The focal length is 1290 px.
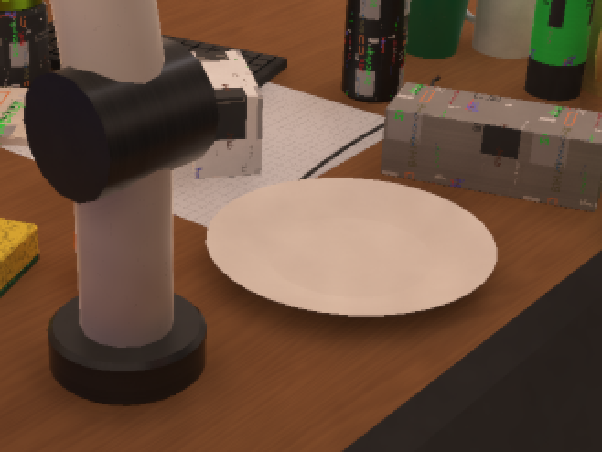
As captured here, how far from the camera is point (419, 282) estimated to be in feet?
3.397

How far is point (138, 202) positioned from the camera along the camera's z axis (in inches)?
32.64

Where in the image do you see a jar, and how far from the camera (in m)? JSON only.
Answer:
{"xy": [11, 32], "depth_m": 1.340}

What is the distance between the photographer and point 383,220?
1.128 meters

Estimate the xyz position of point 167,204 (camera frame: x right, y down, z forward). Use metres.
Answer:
(-0.089, -0.015, 0.851)

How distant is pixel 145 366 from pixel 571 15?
70.4 centimetres

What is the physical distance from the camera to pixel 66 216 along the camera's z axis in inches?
44.14

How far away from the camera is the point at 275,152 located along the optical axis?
125.7cm

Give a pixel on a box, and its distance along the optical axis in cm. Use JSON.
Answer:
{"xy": [498, 145], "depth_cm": 117.2}

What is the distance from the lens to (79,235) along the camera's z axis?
2.806 feet

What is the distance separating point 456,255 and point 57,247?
331 millimetres

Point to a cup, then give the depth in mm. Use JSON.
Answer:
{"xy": [436, 2], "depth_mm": 1467}

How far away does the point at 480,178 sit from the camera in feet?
3.909

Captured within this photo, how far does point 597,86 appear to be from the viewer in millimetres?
1418

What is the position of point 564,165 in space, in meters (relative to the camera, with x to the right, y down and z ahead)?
(0.233, -0.053, 1.159)
